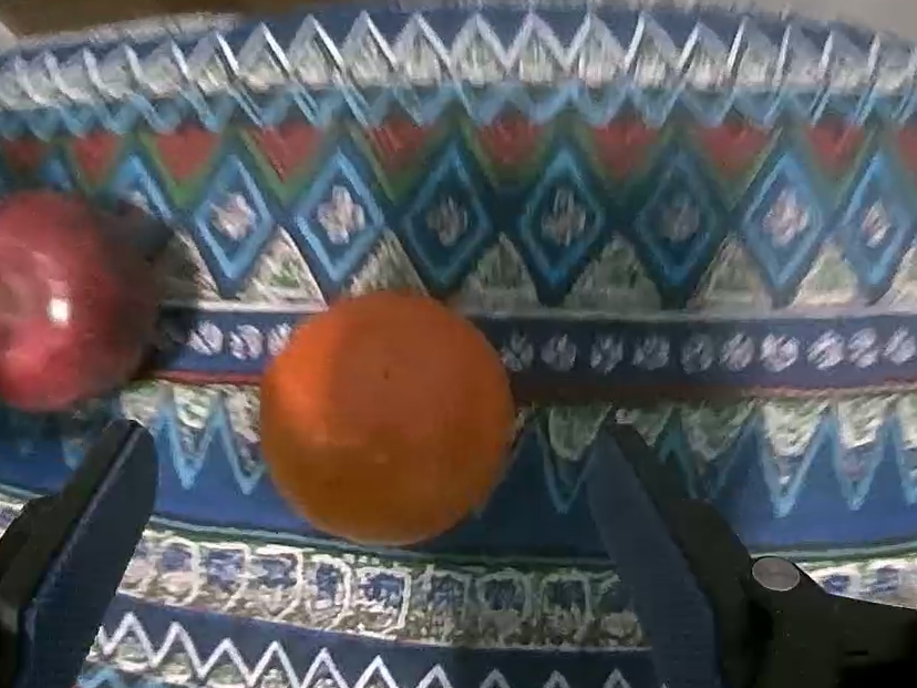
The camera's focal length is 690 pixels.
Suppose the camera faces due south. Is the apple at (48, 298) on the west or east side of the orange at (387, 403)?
east
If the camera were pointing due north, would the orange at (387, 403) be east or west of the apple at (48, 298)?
east
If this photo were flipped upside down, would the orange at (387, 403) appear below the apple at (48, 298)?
no
